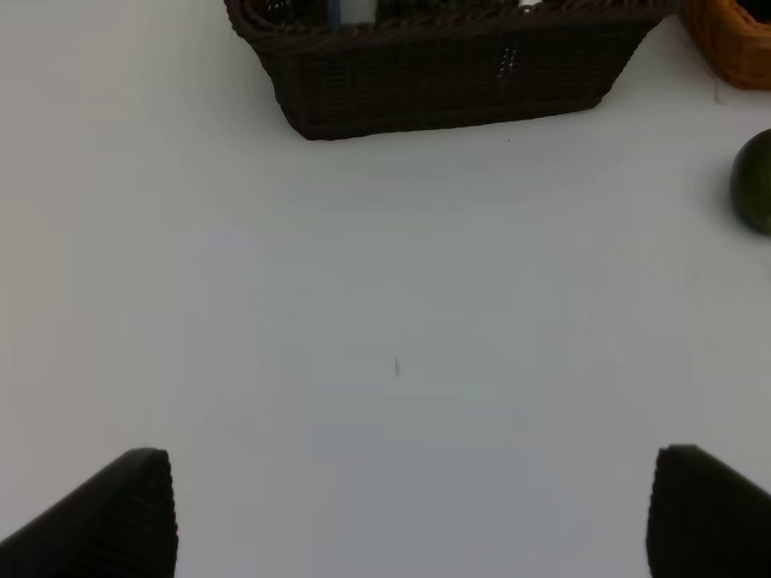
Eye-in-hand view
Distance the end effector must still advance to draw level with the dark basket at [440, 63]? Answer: Around 401 mm to go.
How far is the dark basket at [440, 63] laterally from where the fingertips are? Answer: Something like 31 mm to the right.
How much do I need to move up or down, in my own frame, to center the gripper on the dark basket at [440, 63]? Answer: The dark basket at [440, 63] is 26 mm up.
